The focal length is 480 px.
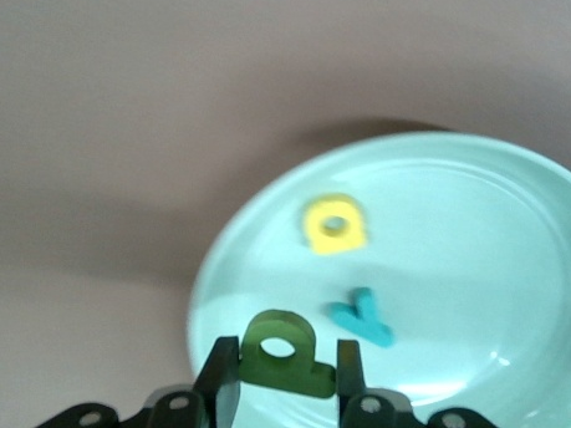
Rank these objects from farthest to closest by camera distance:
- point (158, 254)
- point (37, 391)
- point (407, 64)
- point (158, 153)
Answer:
point (37, 391), point (158, 254), point (158, 153), point (407, 64)

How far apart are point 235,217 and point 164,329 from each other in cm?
7.3

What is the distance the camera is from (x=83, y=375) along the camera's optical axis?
26.2cm

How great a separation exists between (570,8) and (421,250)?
0.117m

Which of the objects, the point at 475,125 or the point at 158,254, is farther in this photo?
the point at 158,254

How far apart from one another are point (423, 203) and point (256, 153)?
75mm

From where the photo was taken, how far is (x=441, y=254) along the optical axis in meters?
0.219

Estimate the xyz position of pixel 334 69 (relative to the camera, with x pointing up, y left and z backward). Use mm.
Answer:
(58, -20, -190)

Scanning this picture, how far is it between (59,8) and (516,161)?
0.612ft

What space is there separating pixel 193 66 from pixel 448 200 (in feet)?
0.395

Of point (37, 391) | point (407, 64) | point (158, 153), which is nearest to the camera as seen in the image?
point (407, 64)

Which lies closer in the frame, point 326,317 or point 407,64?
point 407,64

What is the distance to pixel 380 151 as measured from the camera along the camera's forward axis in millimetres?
181

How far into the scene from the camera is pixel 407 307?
0.233 m

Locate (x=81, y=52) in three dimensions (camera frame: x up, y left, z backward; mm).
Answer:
(64, 80, -192)

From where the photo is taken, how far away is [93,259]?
23.2cm

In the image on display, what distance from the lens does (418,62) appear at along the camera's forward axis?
18.7cm

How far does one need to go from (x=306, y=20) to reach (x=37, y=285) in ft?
0.578

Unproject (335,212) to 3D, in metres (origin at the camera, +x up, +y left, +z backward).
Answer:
(0.001, -0.021, -0.203)

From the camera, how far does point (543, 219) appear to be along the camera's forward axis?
0.202 m

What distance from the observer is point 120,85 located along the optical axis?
0.197 metres

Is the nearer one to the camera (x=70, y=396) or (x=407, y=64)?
(x=407, y=64)

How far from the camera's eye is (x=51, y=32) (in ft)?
0.621
